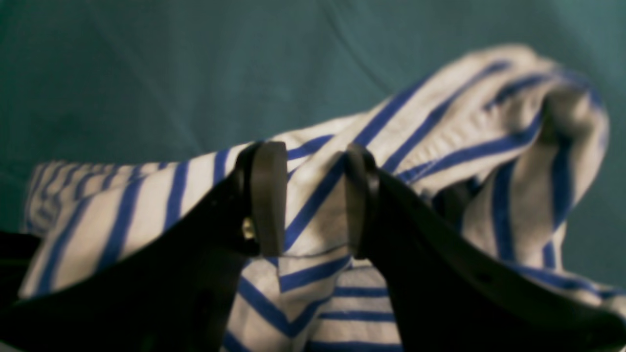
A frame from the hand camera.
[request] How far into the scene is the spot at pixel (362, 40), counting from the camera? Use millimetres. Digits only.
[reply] 160
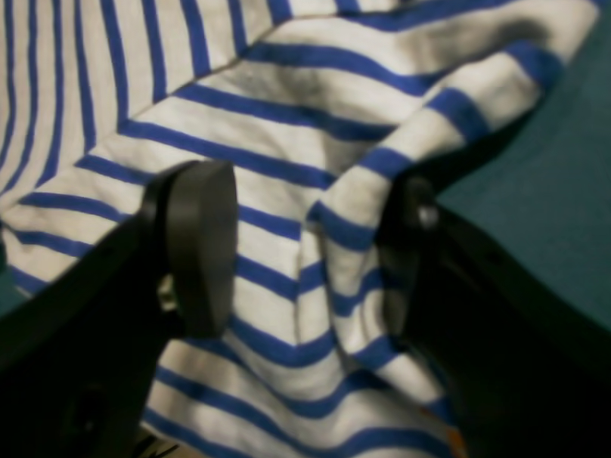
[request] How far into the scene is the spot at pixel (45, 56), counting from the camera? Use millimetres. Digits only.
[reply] 160
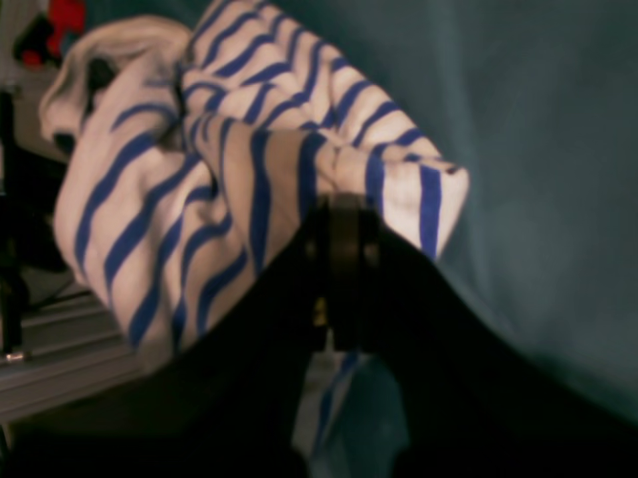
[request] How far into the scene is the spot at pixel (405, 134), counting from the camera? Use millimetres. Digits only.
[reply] 136
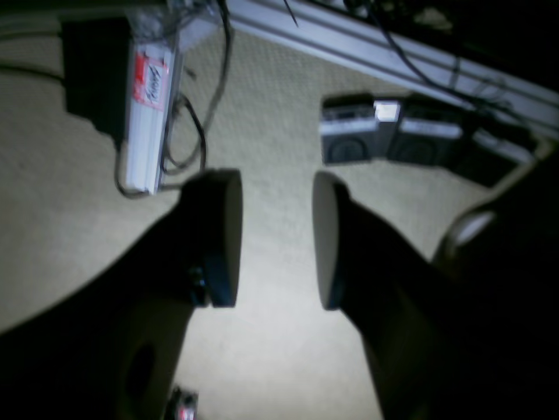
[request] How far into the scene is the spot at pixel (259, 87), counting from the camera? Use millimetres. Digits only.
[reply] 581
